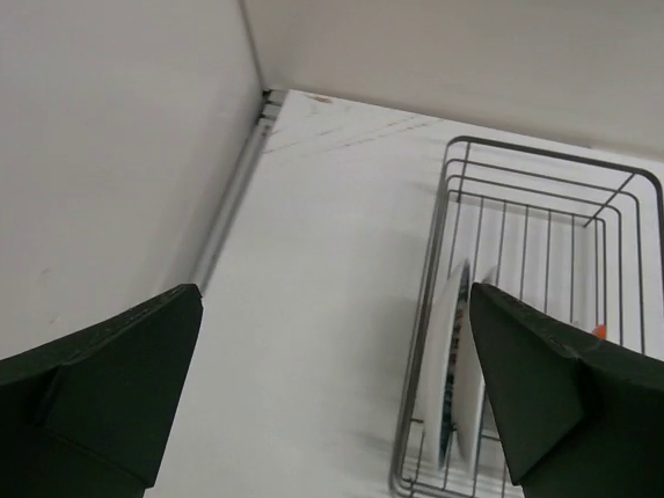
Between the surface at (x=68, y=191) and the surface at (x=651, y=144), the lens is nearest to the surface at (x=68, y=191).
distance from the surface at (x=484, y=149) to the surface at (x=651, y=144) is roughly 23 cm
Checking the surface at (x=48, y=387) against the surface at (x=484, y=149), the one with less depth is the surface at (x=48, y=387).
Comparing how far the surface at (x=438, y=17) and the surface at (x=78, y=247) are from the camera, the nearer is the surface at (x=78, y=247).
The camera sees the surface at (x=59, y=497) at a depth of 8 cm.
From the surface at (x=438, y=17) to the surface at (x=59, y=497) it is 58 cm.
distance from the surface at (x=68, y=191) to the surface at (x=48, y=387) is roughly 35 cm
